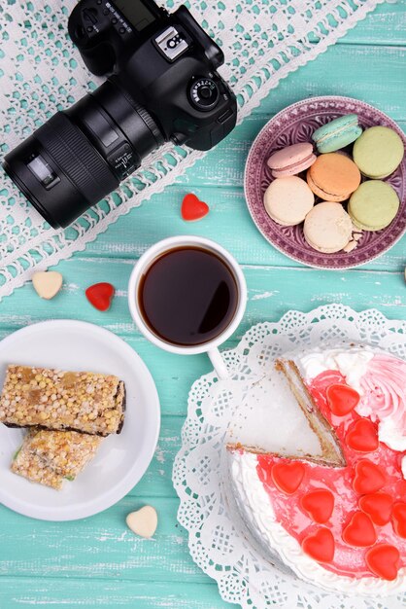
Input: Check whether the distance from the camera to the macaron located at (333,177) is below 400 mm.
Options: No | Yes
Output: No
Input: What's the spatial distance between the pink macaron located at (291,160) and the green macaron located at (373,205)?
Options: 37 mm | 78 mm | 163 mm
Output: 78 mm
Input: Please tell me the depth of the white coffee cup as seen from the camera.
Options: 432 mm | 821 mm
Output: 821 mm
